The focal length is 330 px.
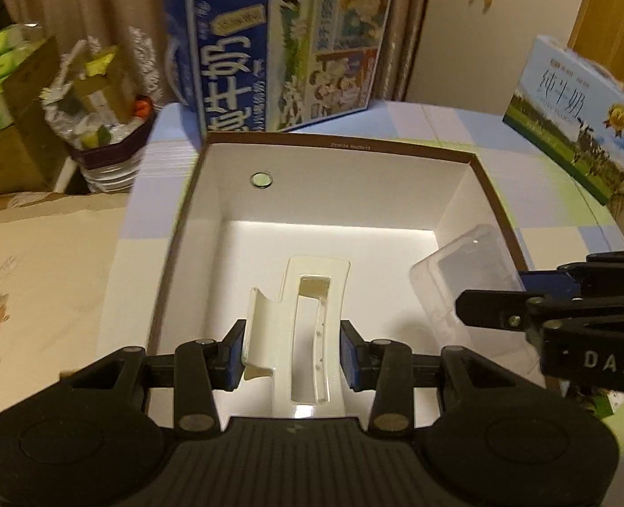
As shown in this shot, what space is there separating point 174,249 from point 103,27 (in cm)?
144.8

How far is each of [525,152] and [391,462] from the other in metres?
0.63

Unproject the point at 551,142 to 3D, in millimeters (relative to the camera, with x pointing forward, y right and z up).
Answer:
(487, 459, 205)

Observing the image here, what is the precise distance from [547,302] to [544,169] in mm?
529

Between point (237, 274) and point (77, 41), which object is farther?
point (77, 41)

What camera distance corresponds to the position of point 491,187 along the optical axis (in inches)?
10.02

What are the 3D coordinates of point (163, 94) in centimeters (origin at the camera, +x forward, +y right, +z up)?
(130.6, -67.8, 73.5)

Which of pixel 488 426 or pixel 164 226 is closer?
pixel 488 426

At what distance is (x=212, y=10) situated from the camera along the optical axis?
0.25 m

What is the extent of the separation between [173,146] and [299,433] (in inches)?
17.27

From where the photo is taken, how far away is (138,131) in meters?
0.81

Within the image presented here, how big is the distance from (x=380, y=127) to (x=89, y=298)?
2.067 feet

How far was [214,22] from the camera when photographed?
0.26 m

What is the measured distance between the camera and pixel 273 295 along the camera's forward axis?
307 millimetres

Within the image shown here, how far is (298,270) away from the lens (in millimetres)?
156

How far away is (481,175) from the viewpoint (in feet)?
0.88

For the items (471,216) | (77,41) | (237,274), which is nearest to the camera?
(471,216)

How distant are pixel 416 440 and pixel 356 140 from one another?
249 millimetres

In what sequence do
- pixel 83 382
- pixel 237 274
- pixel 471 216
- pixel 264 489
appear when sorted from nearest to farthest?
pixel 264 489 < pixel 83 382 < pixel 471 216 < pixel 237 274

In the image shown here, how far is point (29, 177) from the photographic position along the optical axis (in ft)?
2.26

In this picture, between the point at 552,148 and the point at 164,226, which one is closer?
the point at 164,226

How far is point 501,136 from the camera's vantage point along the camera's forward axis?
519 mm

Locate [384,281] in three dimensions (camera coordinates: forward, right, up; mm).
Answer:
(326, 72, -28)
